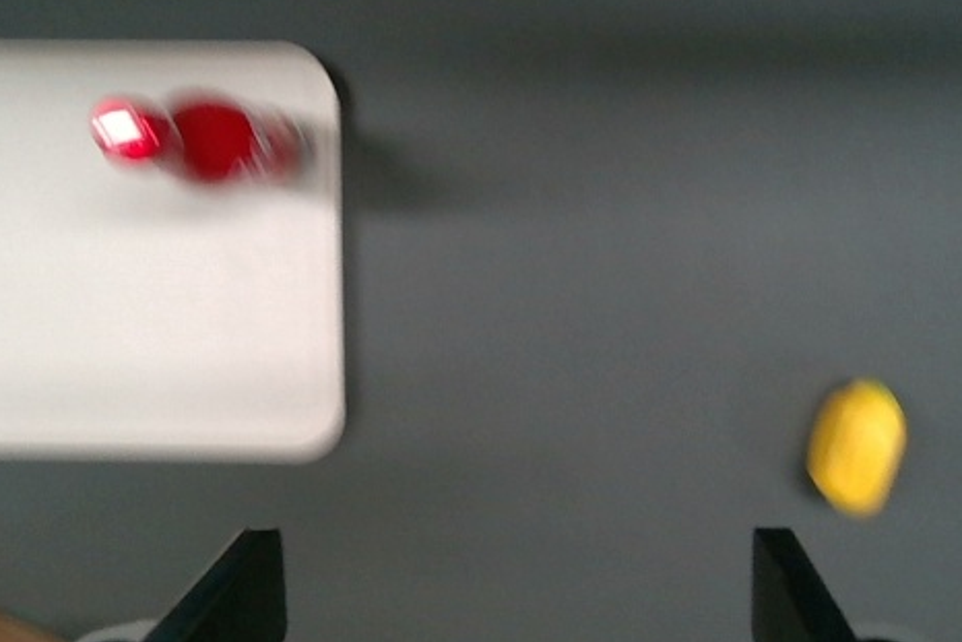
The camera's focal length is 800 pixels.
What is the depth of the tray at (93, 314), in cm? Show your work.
Real size ≈ 27.3 cm
Edge pixels: (115, 458), (119, 45)
Size in pixels = sqrt((119 - 115)^2 + (458 - 45)^2) = 413 px
Distance from the camera = focal length * real size / size in pixels = 800 * 27.3 / 413 = 52.9 cm
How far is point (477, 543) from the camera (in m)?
0.54
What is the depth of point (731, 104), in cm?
51.8
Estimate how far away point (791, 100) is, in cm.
51.9
